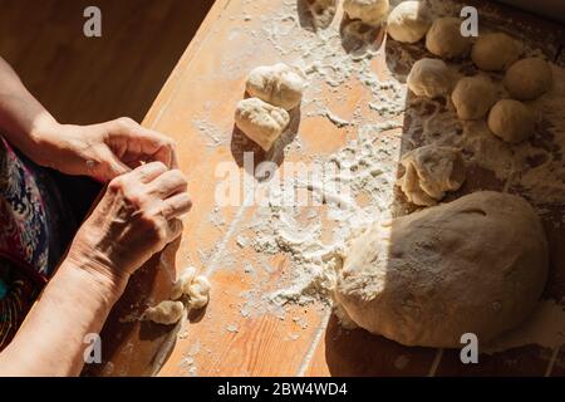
| the kneaded dough seen at [446, 271] depth from viewpoint | 115 cm |
| the point at [273, 268] z distance from camera | 124 cm |
| the point at [529, 181] z distance from camera | 124 cm |
| the point at [476, 140] distance from lens | 126 cm |
| distance the point at [529, 181] to the kneaded dough seen at [446, 271] | 18 cm |
| measured distance the point at [476, 140] to the point at [273, 268] | 29 cm |
